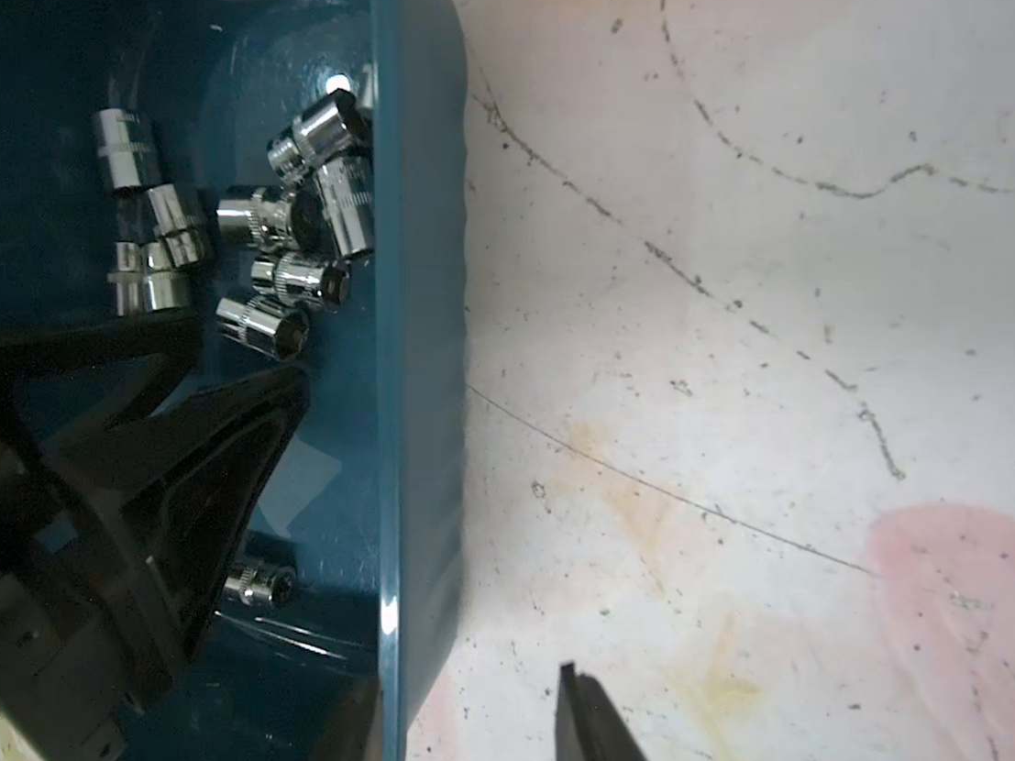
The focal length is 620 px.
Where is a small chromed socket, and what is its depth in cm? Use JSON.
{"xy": [259, 323], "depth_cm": 19.8}
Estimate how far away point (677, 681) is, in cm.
17.9
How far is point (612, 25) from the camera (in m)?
0.161
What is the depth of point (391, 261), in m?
0.122
